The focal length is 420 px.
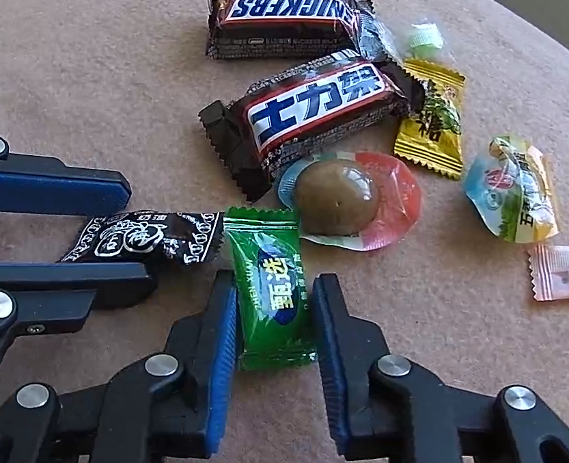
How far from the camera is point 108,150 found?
147mm

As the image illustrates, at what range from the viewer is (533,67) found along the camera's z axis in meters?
0.174

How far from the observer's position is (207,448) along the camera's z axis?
7.0cm

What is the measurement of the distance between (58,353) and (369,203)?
4.31 inches

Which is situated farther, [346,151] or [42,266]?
[346,151]

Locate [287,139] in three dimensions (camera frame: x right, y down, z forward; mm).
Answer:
(1, -29, 131)

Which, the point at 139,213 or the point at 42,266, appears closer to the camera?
the point at 42,266

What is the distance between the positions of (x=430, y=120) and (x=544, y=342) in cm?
9.3

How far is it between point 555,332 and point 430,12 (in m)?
0.162

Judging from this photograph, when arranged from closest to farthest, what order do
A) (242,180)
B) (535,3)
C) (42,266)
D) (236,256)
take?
1. (42,266)
2. (236,256)
3. (242,180)
4. (535,3)

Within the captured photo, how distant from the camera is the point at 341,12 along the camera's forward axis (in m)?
0.156

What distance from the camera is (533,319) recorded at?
0.126 metres

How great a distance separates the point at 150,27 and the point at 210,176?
90 mm

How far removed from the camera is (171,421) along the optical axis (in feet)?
0.231

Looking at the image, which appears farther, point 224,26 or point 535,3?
point 535,3

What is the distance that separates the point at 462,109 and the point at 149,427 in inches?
6.33

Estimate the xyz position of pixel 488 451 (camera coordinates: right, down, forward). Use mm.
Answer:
(40, 44, 68)

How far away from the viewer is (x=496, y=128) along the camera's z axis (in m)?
0.158

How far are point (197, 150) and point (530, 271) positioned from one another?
13.0 cm

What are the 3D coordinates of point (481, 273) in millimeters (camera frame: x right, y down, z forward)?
(67, 16, 133)

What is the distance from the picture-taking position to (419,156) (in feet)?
0.485

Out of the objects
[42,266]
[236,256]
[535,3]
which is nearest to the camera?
[42,266]

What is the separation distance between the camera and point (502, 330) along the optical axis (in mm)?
125
